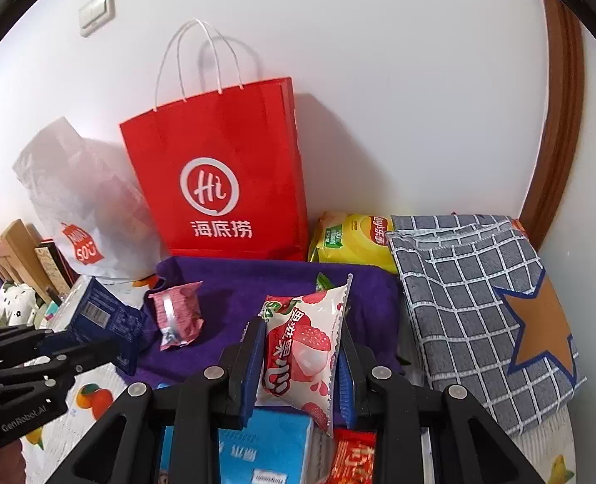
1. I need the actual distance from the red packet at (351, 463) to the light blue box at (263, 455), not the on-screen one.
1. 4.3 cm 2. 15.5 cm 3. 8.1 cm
3.
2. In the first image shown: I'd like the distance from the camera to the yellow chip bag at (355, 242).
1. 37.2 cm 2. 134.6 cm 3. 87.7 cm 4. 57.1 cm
1.
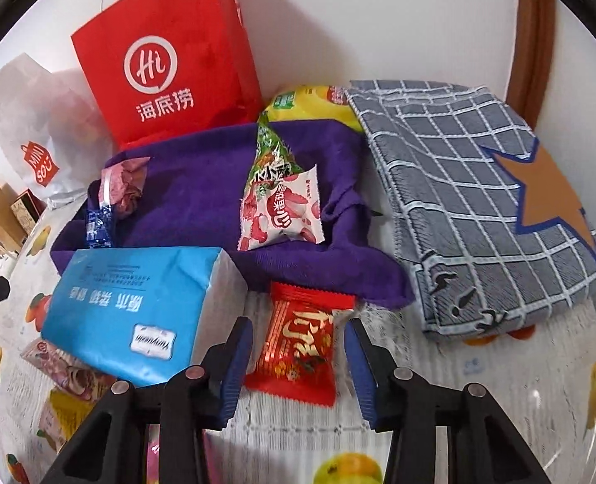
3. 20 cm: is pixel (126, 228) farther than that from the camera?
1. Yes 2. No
1.
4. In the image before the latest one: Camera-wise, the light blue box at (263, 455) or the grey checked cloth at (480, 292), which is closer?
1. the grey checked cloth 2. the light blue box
2.
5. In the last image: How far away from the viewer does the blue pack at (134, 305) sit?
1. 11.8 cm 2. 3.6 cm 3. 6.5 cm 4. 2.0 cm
1.
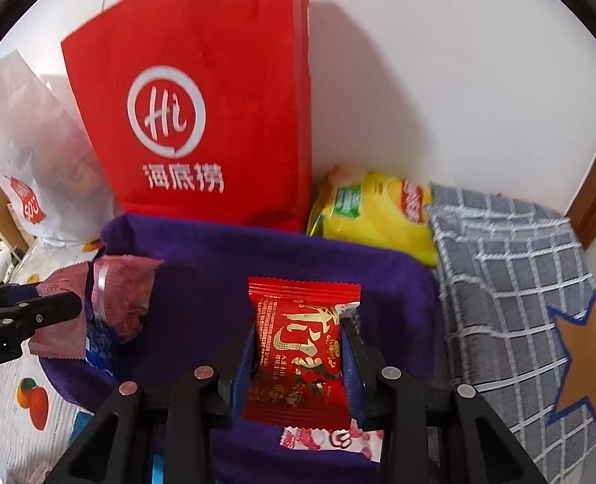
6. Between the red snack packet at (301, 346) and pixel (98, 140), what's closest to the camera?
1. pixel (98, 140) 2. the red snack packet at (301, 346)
2.
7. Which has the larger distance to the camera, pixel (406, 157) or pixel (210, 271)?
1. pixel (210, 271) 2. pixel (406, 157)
2.
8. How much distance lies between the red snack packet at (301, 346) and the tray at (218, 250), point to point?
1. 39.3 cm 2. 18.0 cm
2.
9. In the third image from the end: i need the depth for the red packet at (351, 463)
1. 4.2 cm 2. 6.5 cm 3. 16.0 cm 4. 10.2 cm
3.
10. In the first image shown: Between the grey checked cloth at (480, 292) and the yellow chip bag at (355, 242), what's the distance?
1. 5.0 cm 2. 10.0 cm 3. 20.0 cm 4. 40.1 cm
3.
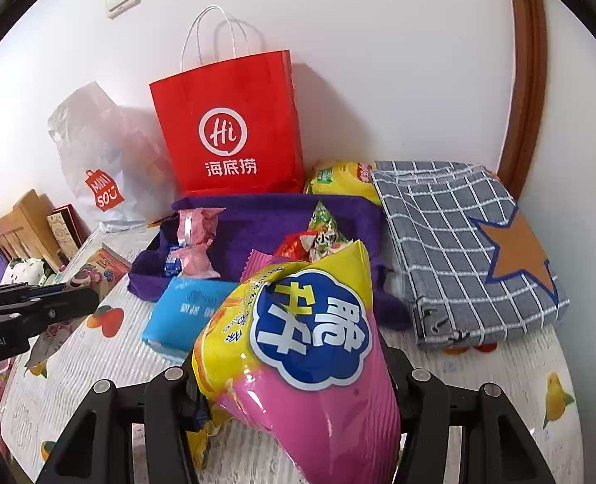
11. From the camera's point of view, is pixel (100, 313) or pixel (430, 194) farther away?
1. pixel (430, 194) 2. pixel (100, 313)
1.
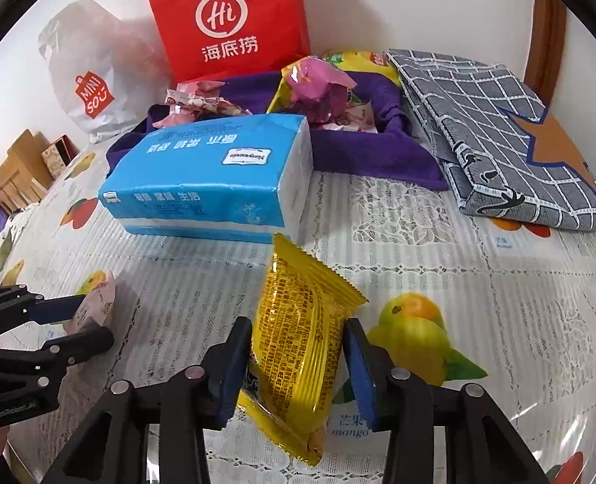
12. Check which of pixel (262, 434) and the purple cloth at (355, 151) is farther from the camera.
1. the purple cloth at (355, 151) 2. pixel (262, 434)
1.
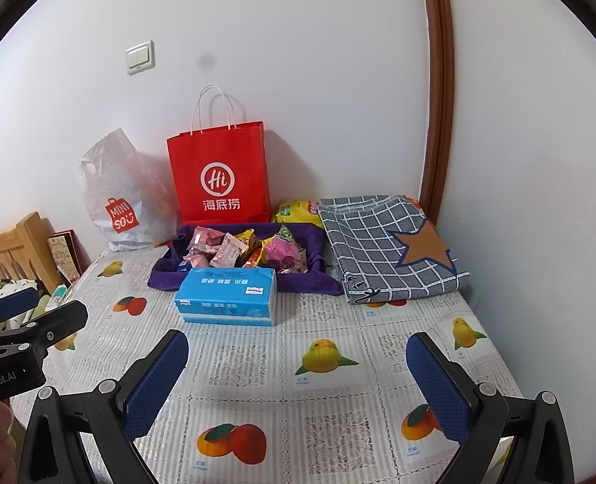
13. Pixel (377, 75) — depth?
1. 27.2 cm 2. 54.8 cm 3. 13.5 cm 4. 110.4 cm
2.
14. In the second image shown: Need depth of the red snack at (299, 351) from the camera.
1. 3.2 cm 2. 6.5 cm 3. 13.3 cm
3.
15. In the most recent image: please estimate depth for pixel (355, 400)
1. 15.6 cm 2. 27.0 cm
2.
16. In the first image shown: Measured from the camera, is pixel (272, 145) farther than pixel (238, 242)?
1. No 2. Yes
1.
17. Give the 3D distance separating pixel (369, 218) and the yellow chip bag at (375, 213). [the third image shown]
1.0 cm
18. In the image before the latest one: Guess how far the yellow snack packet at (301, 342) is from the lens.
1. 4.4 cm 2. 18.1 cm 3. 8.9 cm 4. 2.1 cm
3.
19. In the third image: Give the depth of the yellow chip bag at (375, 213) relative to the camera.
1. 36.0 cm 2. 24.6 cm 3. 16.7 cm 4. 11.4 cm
2.
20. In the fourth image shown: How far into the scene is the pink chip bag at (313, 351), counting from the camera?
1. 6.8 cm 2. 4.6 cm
1.
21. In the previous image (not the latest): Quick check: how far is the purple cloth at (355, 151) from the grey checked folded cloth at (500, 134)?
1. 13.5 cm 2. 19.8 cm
2.
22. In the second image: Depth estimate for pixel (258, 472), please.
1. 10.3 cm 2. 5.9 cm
1.
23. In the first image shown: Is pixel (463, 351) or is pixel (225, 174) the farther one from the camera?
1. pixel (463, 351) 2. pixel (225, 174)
2.
